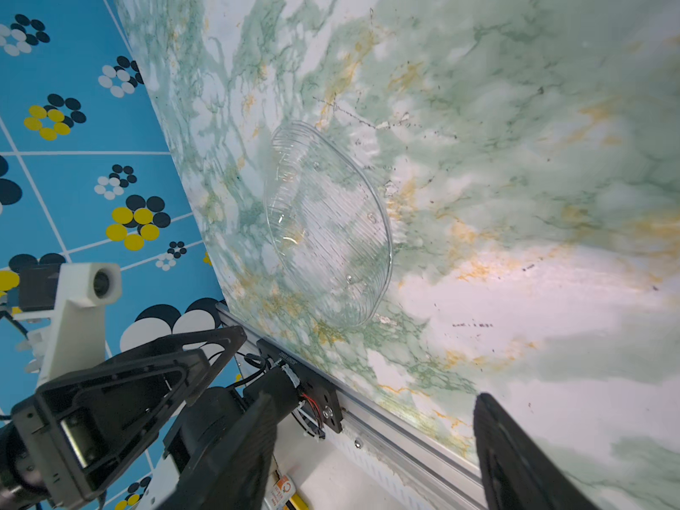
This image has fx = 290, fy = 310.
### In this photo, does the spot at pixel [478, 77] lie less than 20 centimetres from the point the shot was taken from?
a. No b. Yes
b.

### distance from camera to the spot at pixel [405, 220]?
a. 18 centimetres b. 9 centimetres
a.

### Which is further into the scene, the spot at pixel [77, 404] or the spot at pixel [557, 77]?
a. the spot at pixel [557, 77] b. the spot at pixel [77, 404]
b.

